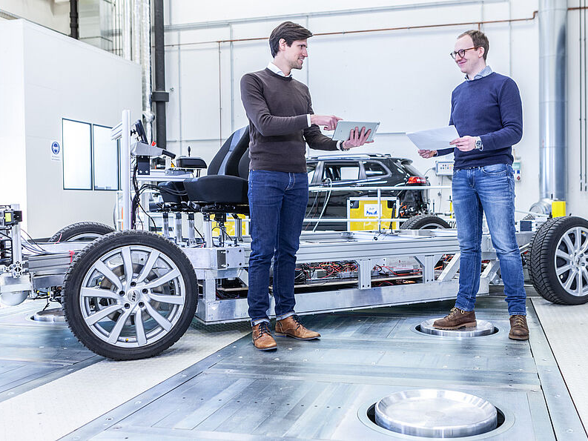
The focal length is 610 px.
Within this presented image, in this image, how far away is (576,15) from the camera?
458 inches

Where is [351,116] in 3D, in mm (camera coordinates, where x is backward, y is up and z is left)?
(-12575, 2122, -1181)

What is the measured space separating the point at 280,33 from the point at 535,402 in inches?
78.2

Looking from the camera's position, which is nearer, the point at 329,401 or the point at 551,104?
the point at 329,401

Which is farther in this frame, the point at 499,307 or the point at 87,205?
the point at 87,205

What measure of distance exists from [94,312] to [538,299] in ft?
10.2

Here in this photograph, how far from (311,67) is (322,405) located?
11.3 m

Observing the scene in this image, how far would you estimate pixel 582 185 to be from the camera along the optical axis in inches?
456

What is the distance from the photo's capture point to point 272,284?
3506 millimetres

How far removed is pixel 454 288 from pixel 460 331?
788 mm

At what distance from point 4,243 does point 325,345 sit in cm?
164

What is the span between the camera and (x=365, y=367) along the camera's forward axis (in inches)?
103

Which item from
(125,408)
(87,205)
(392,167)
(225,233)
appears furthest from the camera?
(87,205)

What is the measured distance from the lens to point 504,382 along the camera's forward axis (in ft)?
7.80

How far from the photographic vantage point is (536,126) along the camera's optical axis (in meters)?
11.9

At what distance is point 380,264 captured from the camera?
15.1ft

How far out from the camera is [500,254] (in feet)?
10.5

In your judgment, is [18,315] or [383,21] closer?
[18,315]

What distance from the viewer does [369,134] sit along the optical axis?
2995mm

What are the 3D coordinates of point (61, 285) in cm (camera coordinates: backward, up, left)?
(-301, -32, 115)

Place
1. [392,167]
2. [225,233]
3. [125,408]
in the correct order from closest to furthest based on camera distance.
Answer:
[125,408]
[225,233]
[392,167]

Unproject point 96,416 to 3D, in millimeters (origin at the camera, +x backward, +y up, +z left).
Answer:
(-2016, -647, 654)

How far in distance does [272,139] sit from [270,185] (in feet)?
0.75
